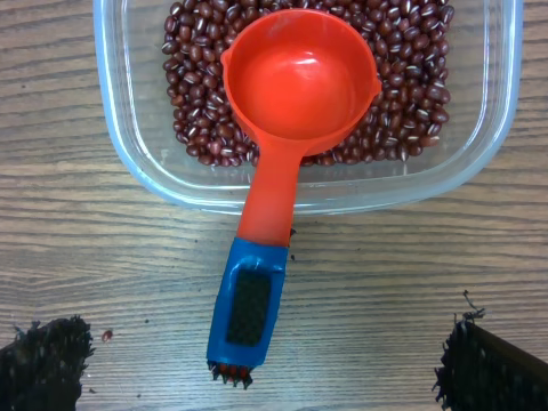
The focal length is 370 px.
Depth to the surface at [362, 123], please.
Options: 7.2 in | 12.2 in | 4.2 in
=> 7.2 in
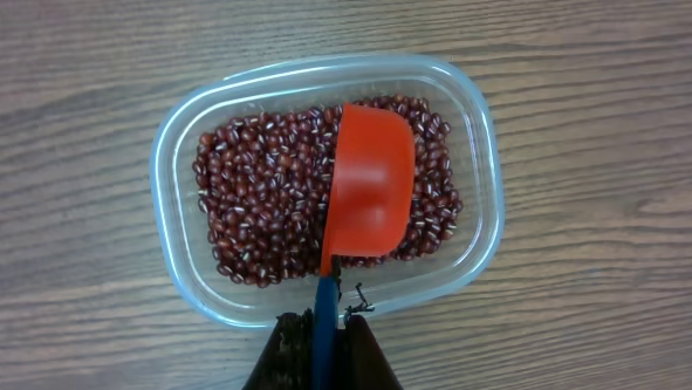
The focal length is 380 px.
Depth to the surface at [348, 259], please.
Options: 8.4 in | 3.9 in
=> 8.4 in
